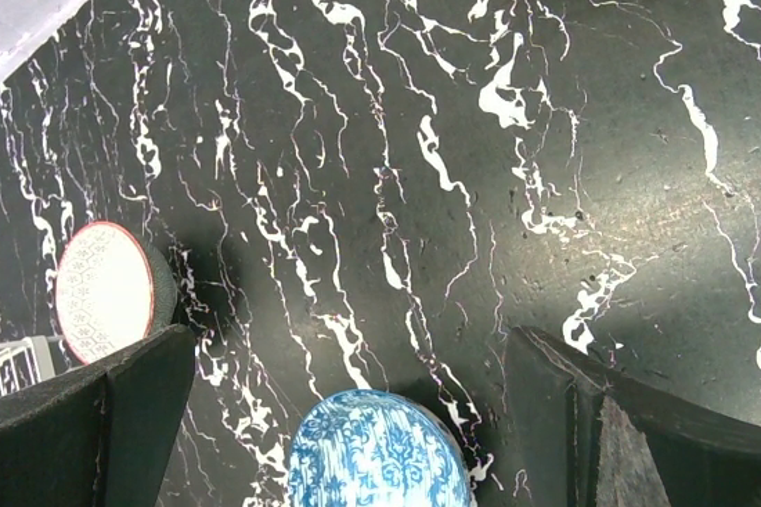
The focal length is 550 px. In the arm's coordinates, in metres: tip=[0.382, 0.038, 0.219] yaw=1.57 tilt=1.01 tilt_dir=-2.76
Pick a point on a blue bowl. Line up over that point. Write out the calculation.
Blue bowl: pixel (379, 486)
Where the gripper would land: (529, 310)
Error right in the image ≈ -0.096 m
Error up in the image ≈ -0.119 m
Image right, in the arm's axes = (cos(yaw), sin(yaw)) = (cos(1.57), sin(1.57)) = (0.001, 1.000)
Image up, in the arm's axes = (-sin(yaw), cos(yaw)) = (-1.000, 0.001)
Move = error right × image right + error up × image up = -0.096 × (0.001, 1.000) + (-0.119) × (-1.000, 0.001) = (0.119, -0.096) m
Target = tip + move = (0.382, 0.038) + (0.119, -0.096) = (0.501, -0.058) m
Distance to move = √(0.119² + (-0.096)²) = 0.153 m
Already lined up (within 0.02 m)? 0.153 ≥ 0.02, so no
